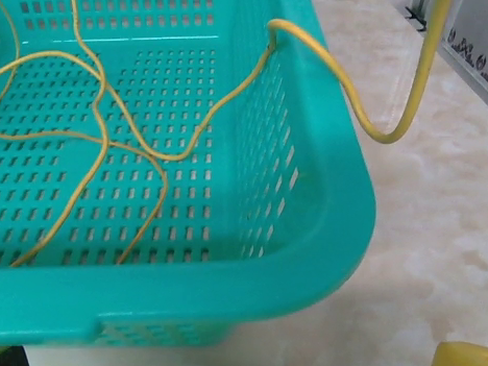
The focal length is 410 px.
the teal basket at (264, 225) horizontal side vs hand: right
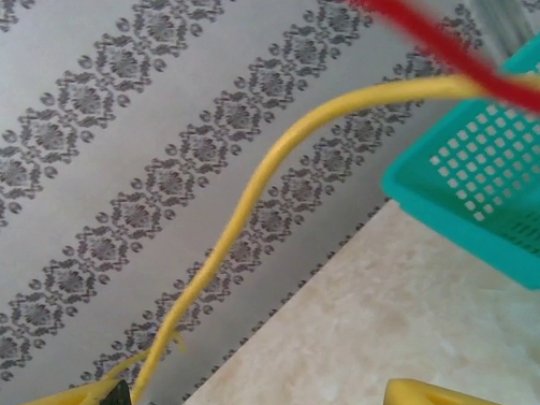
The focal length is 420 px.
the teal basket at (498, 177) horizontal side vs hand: right
